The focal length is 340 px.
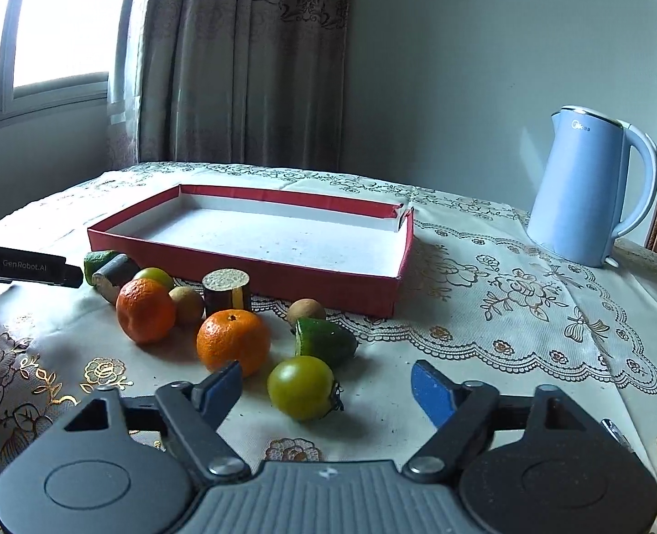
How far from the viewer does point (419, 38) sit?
3.350ft

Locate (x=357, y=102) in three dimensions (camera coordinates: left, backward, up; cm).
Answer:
(-11.8, -128.1, 67.3)

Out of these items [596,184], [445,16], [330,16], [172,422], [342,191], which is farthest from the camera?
[330,16]

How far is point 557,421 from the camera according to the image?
70mm

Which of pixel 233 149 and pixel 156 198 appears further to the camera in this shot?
pixel 233 149

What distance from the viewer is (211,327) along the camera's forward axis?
0.591 ft

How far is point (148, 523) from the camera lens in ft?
0.118

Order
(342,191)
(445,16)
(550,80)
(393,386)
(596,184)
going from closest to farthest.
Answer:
1. (393,386)
2. (596,184)
3. (342,191)
4. (550,80)
5. (445,16)

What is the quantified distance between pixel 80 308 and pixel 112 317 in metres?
0.038

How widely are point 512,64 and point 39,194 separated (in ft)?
4.952

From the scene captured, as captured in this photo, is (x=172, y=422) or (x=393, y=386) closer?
(x=172, y=422)

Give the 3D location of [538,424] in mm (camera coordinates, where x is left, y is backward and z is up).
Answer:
(-51, -64, -37)

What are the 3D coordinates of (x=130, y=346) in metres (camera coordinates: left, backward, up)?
(0.134, -0.200, -0.052)

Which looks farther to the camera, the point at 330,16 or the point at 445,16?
the point at 330,16

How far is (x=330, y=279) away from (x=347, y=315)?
0.032 metres

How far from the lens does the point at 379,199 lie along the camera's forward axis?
1.825ft

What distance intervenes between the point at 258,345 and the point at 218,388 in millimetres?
79

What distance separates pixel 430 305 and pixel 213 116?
3.002ft

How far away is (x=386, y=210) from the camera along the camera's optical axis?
410 millimetres

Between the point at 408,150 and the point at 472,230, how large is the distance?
0.830 m

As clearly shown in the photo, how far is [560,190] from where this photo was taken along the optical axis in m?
0.415

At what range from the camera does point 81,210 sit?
44.7 centimetres

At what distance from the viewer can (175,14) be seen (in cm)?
68.2
